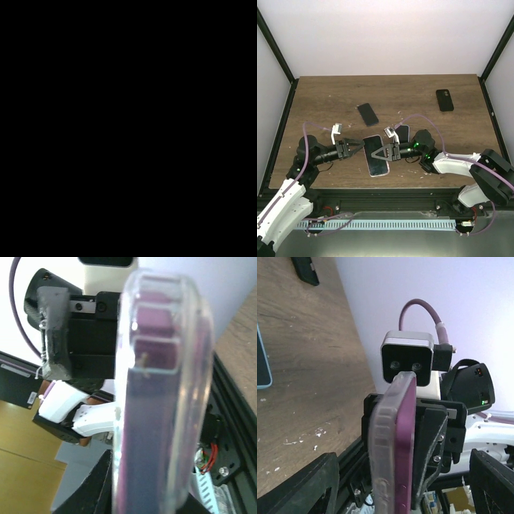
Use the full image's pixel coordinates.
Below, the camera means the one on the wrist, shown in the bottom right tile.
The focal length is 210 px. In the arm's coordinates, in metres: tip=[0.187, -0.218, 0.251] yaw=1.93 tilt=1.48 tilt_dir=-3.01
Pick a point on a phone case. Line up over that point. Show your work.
Phone case: at (381, 433)
Where the gripper would land: (404, 463)
Error right in the image: about -0.019 m
Error up in the image: about 0.004 m
Image right, in the arm's axes = (cos(yaw), sin(yaw)) = (cos(1.93), sin(1.93)) = (-0.352, 0.936)
Image up, in the arm's axes = (-sin(yaw), cos(yaw)) = (-0.936, -0.352)
Move = error right * image right + error up * image up = -0.019 * (-0.352, 0.936) + 0.004 * (-0.936, -0.352) = (0.003, -0.019) m
New position = tip + move = (0.187, -0.218) + (0.003, -0.019) = (0.190, -0.237) m
Length of the move = sqrt(0.003^2 + (-0.019)^2) = 0.019 m
Lined up to begin with (within 0.02 m)? 0.019 < 0.02, so yes
